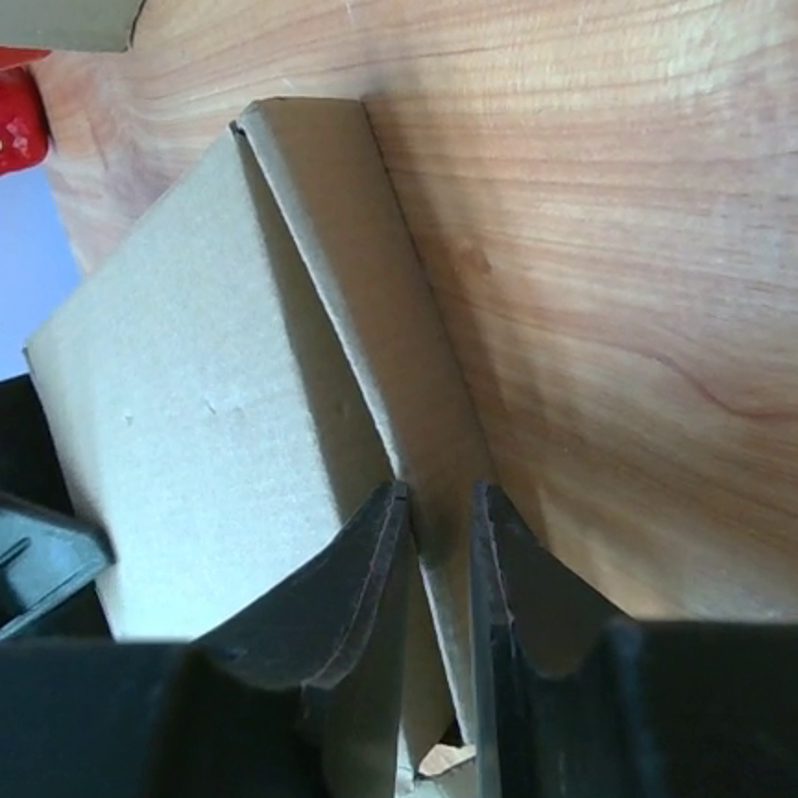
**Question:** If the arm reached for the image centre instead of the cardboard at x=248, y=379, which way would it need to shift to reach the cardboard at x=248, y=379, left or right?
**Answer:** Left

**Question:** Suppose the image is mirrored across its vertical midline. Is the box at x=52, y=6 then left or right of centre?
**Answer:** Right

